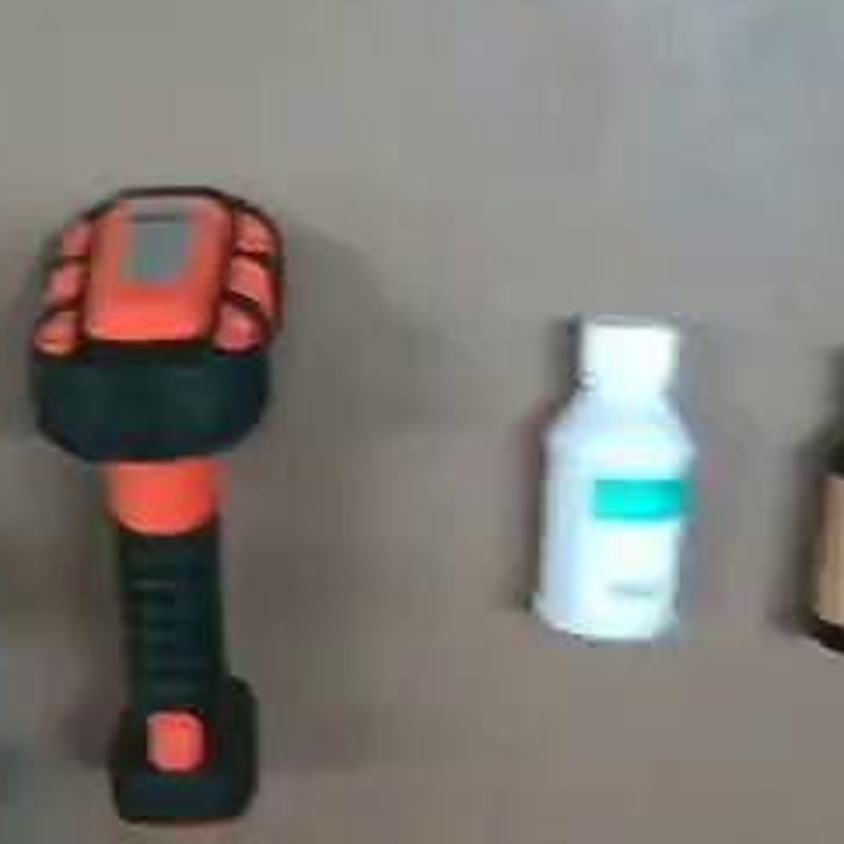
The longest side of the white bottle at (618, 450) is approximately 10.2 cm.
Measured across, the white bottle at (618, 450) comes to 4.5 cm.
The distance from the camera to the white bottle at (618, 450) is 42.6 cm.
